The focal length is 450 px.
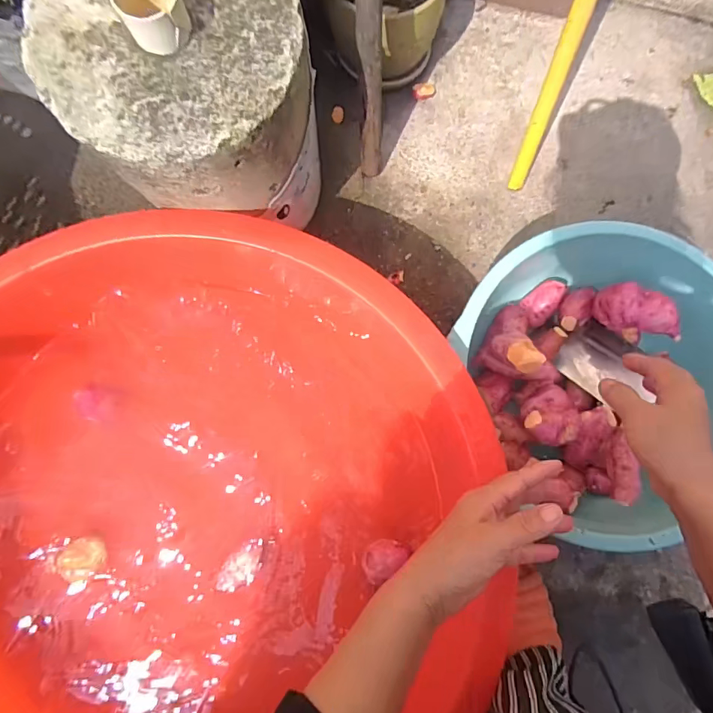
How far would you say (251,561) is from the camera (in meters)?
0.532

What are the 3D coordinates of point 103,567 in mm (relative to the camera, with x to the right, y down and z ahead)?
(-290, 246, 531)

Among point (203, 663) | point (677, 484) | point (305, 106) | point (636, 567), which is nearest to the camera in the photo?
point (677, 484)

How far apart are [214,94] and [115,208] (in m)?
0.346

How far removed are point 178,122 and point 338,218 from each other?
0.934ft

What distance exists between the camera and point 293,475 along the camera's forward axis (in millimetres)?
546

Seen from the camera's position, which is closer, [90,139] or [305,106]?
[90,139]

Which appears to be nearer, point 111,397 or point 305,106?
point 305,106

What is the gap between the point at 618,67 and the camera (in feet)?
2.201

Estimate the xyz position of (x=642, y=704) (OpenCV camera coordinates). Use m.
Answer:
(0.375, 0.457, 0.540)

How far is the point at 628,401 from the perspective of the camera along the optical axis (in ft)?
1.164

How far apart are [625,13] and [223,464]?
860 mm

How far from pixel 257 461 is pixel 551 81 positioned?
0.553 meters

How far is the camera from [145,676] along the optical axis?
501mm

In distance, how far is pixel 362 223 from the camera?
25.83 inches

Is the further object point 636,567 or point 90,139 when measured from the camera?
point 636,567

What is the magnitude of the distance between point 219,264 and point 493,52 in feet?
1.664

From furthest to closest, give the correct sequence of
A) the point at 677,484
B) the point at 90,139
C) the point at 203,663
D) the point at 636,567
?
the point at 636,567
the point at 203,663
the point at 90,139
the point at 677,484

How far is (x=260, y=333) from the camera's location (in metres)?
0.570

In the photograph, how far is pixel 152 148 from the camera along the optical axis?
0.399m

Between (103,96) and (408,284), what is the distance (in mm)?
386

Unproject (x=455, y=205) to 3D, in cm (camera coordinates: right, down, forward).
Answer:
(14.5, -21.5, 65.2)

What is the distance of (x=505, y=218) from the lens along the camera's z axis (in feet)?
2.130
